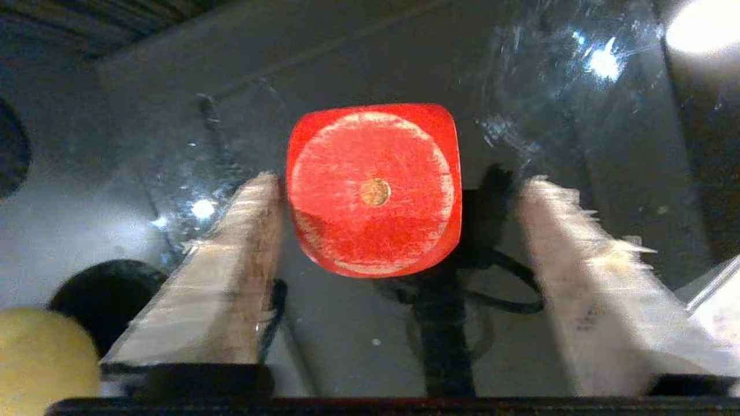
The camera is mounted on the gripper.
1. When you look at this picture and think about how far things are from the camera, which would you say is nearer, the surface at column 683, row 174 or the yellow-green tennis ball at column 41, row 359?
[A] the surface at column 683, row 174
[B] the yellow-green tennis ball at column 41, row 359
[B] the yellow-green tennis ball at column 41, row 359
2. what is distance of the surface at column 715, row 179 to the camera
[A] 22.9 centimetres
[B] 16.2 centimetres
[B] 16.2 centimetres
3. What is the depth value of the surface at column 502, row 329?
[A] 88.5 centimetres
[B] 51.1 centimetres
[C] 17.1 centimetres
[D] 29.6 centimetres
[C] 17.1 centimetres
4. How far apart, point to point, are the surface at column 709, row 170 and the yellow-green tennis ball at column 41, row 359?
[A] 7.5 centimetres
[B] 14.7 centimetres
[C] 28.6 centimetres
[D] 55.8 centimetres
[C] 28.6 centimetres
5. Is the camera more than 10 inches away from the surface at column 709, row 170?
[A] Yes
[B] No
[B] No
